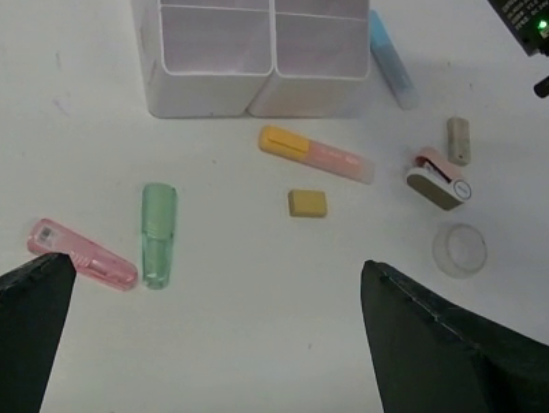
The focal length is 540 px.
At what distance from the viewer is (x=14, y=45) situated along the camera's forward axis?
0.44 m

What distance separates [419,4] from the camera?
658 mm

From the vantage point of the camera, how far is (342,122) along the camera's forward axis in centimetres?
54.6

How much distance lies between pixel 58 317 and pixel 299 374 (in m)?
0.33

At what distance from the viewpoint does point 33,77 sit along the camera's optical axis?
1.434ft

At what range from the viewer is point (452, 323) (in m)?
0.10

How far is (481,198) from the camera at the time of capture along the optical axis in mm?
581

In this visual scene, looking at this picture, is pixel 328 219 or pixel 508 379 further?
pixel 328 219

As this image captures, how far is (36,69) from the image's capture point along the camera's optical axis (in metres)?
0.44

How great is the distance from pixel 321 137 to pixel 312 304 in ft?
0.54

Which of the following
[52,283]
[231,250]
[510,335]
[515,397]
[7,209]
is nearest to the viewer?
[515,397]

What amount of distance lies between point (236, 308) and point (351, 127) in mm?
225

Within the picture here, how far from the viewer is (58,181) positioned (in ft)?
1.36

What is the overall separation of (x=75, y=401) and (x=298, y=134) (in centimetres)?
30.4

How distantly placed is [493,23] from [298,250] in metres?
0.43

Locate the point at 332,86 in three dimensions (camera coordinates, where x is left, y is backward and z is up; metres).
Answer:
(-0.051, -0.484, 0.106)

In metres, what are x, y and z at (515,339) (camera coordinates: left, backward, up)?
(-0.040, -0.091, -0.022)

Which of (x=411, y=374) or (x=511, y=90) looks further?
(x=511, y=90)

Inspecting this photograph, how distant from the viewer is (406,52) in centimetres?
62.0

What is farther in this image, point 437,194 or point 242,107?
point 437,194

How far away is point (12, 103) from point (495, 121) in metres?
0.51

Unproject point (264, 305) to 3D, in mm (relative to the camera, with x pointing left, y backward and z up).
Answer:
(9, -445, -82)

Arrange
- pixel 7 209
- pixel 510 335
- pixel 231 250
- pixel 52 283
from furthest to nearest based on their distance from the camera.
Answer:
pixel 231 250
pixel 7 209
pixel 52 283
pixel 510 335
